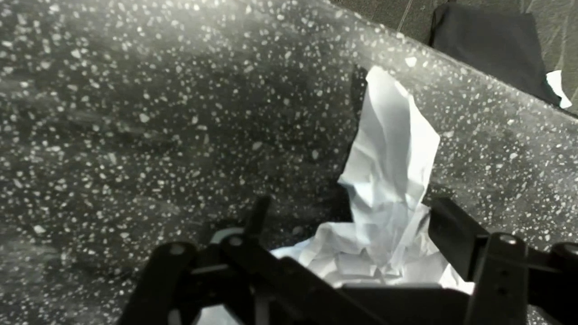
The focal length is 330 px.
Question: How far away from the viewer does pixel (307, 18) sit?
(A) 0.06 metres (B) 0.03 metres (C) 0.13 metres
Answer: (C) 0.13 metres

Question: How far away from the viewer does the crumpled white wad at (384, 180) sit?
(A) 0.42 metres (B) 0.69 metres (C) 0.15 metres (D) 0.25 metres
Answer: (C) 0.15 metres

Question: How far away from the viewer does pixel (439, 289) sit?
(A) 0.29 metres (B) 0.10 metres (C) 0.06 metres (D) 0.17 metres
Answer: (B) 0.10 metres

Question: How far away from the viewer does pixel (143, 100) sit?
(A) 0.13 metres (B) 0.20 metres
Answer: (A) 0.13 metres

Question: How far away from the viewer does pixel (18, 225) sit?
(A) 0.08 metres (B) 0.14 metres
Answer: (B) 0.14 metres

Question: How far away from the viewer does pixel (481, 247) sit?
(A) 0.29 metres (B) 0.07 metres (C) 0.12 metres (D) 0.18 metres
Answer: (C) 0.12 metres

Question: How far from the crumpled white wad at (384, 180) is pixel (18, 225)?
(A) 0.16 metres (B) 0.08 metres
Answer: (A) 0.16 metres

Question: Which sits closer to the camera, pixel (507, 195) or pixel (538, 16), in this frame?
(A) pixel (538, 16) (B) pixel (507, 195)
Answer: (B) pixel (507, 195)

